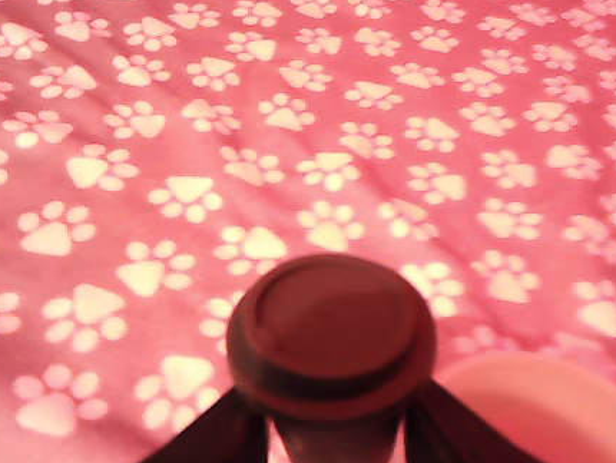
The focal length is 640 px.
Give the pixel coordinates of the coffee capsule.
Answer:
(333, 337)

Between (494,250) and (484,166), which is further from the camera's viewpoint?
(484,166)

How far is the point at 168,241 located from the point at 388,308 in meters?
0.21

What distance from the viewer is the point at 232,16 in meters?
0.43

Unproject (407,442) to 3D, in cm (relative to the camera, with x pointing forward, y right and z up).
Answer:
(11.3, 1.8, -3.7)

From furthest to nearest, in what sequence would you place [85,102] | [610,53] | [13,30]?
[610,53] > [13,30] > [85,102]

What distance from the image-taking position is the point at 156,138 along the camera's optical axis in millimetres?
343

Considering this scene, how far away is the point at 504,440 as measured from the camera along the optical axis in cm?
9.4

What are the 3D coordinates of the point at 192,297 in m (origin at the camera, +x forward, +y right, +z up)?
(0.279, -0.050, -0.029)

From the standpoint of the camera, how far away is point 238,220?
313 millimetres

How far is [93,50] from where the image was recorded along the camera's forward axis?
38.4 centimetres

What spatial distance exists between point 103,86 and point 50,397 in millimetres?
192

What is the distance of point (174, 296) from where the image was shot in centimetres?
27.8

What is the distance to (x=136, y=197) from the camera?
31.3 cm

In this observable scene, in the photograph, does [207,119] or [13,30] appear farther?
[13,30]

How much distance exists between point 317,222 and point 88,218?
0.11 meters

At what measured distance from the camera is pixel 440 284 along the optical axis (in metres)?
0.30

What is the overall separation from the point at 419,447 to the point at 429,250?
0.22 meters
